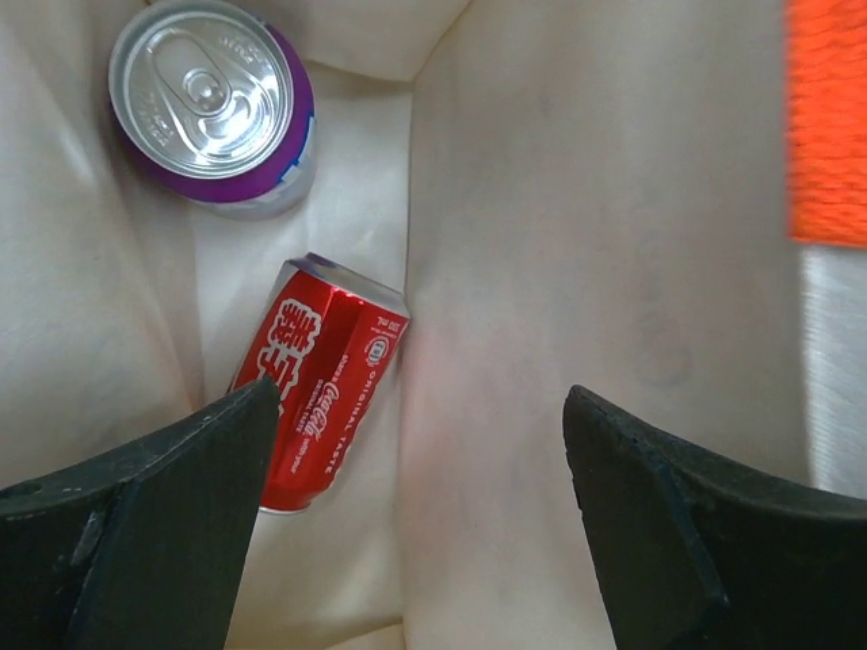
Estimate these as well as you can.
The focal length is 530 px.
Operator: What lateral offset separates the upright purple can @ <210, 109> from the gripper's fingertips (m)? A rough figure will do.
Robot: left by 0.06
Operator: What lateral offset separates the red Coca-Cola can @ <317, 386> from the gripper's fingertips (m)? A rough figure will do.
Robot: left by 0.04
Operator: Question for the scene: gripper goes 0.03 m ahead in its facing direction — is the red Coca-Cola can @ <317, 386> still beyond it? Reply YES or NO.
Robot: YES
